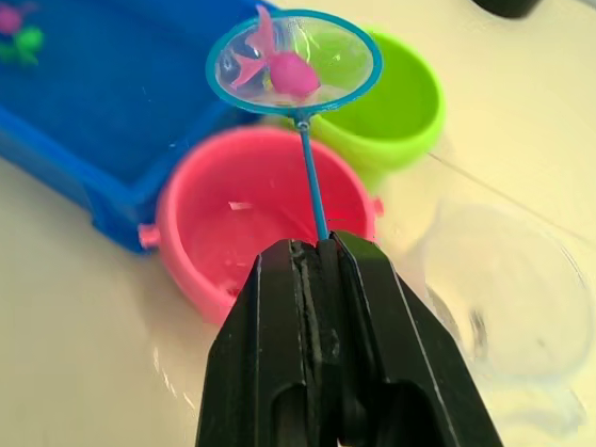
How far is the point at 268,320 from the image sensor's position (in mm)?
62

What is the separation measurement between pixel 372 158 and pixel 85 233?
7.58 inches

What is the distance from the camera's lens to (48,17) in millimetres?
328

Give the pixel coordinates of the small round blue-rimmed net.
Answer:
[293, 61]

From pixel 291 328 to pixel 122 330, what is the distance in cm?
22.5

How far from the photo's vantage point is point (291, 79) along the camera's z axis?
197mm

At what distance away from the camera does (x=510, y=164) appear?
398mm

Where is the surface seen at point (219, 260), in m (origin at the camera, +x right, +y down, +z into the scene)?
(-0.050, 0.024, 0.265)

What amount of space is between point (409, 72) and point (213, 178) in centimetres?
16.9

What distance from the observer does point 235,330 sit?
64 millimetres

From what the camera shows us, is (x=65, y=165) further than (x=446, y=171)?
No

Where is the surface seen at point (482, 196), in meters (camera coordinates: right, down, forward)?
(0.162, -0.024, 0.368)

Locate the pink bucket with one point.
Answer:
[258,216]

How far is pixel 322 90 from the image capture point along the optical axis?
0.626ft

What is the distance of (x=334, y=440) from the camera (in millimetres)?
63

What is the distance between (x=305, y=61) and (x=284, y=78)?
13 millimetres

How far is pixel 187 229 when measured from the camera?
25.0 cm

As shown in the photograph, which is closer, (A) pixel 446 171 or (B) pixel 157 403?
(B) pixel 157 403

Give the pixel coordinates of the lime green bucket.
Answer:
(386, 107)

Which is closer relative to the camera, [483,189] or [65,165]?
[65,165]
